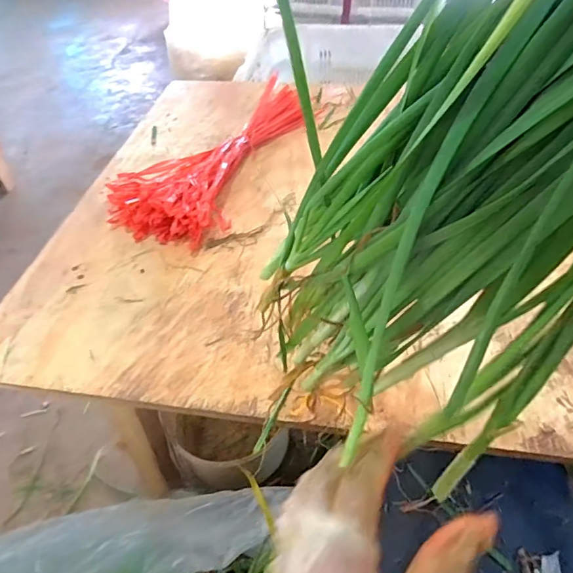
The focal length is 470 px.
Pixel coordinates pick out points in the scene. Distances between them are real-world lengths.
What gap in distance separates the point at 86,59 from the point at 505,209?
248.7 cm

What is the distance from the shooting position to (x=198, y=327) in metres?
0.436

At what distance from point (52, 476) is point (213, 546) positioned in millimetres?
578

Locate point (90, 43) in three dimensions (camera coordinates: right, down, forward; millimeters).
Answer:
(-970, -1199, 2301)

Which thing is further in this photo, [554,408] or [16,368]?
[16,368]

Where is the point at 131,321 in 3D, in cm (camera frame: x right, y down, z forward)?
(-14.8, 3.3, 44.4)

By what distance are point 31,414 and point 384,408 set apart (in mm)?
800

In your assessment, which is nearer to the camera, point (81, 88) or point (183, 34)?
point (183, 34)

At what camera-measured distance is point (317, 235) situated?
0.237 meters

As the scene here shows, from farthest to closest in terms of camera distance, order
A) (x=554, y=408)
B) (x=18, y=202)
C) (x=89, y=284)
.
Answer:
(x=18, y=202)
(x=89, y=284)
(x=554, y=408)

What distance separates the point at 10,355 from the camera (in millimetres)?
431

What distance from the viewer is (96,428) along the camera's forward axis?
2.917 ft

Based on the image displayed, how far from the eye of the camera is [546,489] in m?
0.390

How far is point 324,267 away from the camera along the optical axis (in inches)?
9.14

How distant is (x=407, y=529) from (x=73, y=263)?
16.27 inches

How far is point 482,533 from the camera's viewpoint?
17.8 cm

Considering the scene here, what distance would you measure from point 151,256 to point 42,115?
1.562m

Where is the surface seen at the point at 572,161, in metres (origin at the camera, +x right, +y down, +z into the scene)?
(0.102, -0.045, 0.166)

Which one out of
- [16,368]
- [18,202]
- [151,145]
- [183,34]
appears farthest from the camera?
[183,34]

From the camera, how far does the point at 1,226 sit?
4.659 feet

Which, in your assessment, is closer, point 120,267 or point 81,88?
point 120,267

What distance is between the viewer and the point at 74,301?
18.35 inches

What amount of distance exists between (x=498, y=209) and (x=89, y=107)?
1983mm
